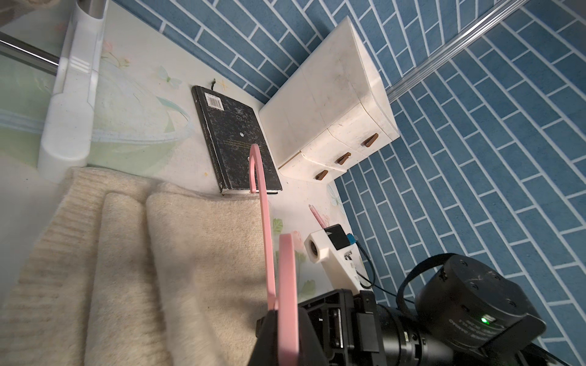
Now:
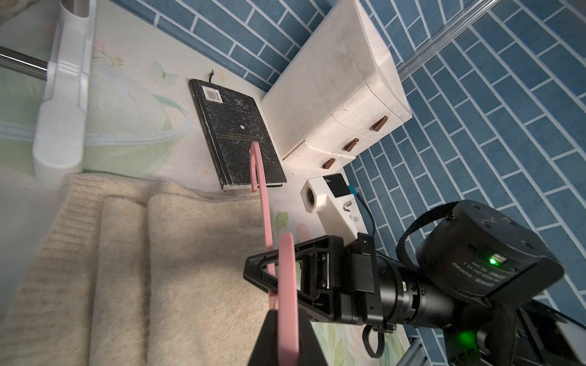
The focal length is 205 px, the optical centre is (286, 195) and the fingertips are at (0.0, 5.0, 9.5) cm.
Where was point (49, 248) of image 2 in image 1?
[48, 240]
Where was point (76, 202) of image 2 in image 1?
[78, 195]
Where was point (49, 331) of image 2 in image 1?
[45, 325]
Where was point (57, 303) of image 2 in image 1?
[54, 297]
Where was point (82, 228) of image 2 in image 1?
[83, 222]
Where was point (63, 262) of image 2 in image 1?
[62, 255]
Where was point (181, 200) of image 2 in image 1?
[179, 198]
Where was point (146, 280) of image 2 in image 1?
[146, 277]
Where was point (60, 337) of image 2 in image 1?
[56, 332]
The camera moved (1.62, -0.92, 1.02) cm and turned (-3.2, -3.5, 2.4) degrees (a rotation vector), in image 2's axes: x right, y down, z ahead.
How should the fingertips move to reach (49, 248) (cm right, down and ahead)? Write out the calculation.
In image 1: (48, 240)
Lens distortion: small
Without the rotation = (48, 240) rotated by (3.2, 3.5, -2.4) degrees = (80, 235)
Parallax in x = 80 - 49 = 31 px
Pixels from centre = 80 - 286 = -206 px
Depth = (focal length × move right - pixels from centre × move ahead) / parallax = (205 × 1.62 - (-206) × 1.02) / 31 = (332.1 - (-210.12)) / 31 = 542.22 / 31 = 17.5 cm
Right of the camera ≈ -20.3 cm
Down from the camera ≈ 4.1 cm
From the fingertips = (right, down, depth) - fingertips = (-20.3, 4.1, 17.5) - (0.0, 5.0, 9.5) = (-20.3, -0.9, 8.0) cm
Is that point where the fingertips would close? no
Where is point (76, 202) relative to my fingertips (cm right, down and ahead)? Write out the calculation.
In image 1: (78, 195)
Lens distortion: small
Without the rotation = (78, 195) rotated by (3.2, 3.5, -2.4) degrees = (102, 192)
Parallax in x = 102 - 76 = 26 px
Pixels from centre = 102 - 286 = -184 px
Depth = (focal length × move right - pixels from centre × move ahead) / parallax = (205 × 1.62 - (-184) × 1.02) / 26 = (332.1 - (-187.68)) / 26 = 519.78 / 26 = 20.0 cm
Right of the camera ≈ -20.5 cm
Down from the camera ≈ 0.5 cm
From the fingertips = (right, down, depth) - fingertips = (-20.5, 0.5, 20.0) - (0.0, 5.0, 9.5) = (-20.5, -4.5, 10.5) cm
Is that point where the fingertips would close? no
